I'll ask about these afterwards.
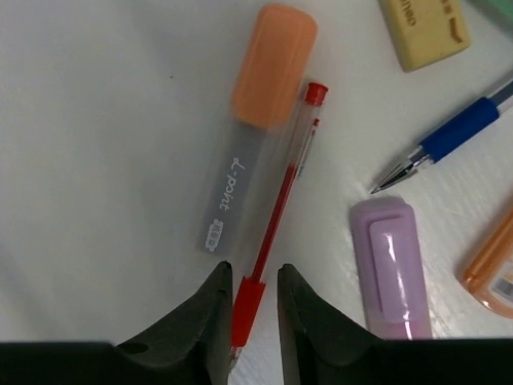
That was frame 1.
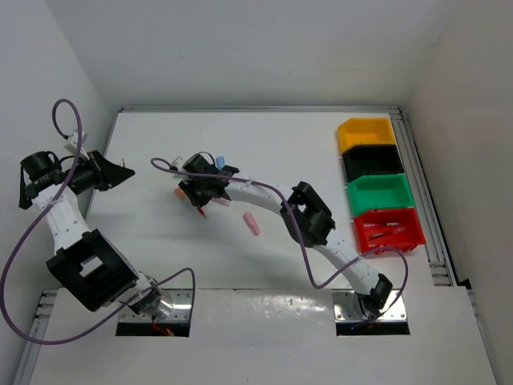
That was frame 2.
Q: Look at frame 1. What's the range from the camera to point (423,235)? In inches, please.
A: Approx. 6.4 in.
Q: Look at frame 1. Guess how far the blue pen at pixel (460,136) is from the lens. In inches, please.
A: Approx. 5.9 in.
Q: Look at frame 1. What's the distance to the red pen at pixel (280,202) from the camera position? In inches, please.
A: Approx. 6.4 in.
